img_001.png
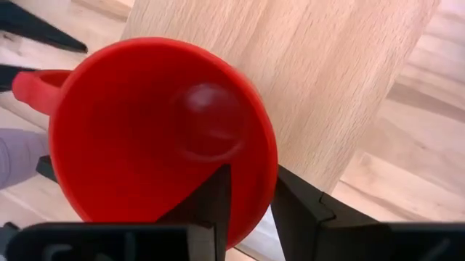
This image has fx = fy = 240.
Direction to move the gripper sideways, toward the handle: left.
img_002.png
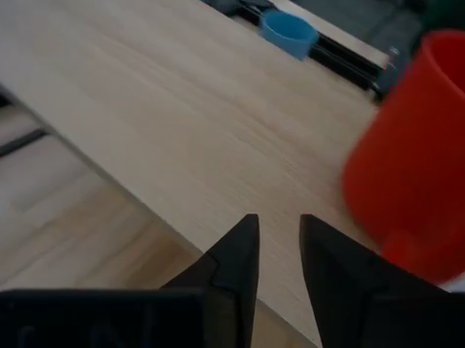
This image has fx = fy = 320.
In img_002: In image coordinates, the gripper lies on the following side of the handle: left.
